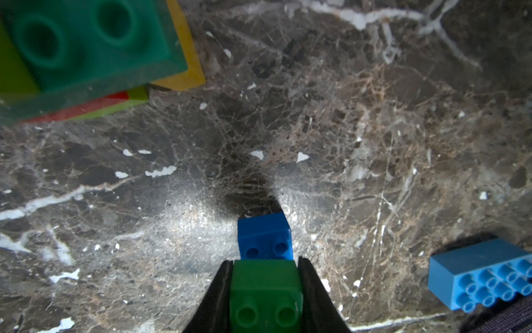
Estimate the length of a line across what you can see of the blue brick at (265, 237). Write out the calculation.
Physical size ≈ 3.1 cm
Edge pixels: (237, 240), (291, 235)
Apparent size = √((291 − 237)² + (240 − 235)²) = 54 px
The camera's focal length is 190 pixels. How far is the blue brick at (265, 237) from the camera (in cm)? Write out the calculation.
Distance from the camera = focal length × physical size / apparent size = 190 × 3.1 / 54 = 10.9 cm
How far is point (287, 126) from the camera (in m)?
0.113
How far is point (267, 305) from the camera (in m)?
0.071
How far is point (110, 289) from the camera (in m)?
0.126
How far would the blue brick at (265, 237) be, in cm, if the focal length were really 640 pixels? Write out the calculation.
Distance from the camera = focal length × physical size / apparent size = 640 × 3.1 / 54 = 36.7 cm
